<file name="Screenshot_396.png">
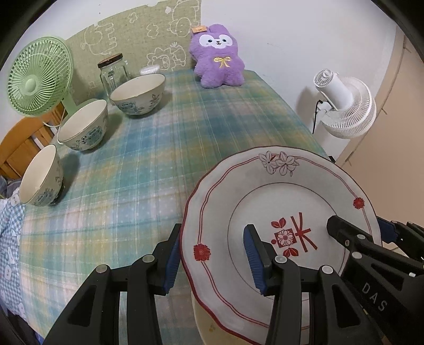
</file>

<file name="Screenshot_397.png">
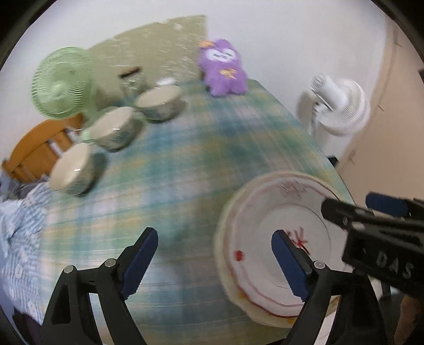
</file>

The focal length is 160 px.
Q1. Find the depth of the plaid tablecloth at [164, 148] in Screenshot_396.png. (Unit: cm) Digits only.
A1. 25.6

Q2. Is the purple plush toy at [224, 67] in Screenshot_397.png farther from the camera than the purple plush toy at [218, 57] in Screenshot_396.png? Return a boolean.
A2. True

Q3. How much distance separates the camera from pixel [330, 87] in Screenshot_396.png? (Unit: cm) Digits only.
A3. 36.0

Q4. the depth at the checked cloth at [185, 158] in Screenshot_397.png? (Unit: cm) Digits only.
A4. 30.4

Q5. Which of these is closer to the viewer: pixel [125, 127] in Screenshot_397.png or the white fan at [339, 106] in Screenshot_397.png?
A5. pixel [125, 127] in Screenshot_397.png

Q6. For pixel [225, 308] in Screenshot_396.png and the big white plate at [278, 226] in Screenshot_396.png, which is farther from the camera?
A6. big white plate at [278, 226] in Screenshot_396.png

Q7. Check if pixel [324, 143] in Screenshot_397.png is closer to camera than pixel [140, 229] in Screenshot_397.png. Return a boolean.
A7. False

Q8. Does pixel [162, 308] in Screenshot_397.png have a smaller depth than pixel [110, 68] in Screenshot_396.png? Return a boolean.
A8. True

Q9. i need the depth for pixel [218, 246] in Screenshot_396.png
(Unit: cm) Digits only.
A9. 10.9

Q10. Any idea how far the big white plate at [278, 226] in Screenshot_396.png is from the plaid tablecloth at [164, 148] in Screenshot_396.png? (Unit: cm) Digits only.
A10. 20.9

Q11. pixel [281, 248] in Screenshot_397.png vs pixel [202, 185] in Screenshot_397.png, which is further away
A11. pixel [202, 185] in Screenshot_397.png

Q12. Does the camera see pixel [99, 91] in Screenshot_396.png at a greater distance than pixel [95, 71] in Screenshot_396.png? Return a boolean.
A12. True

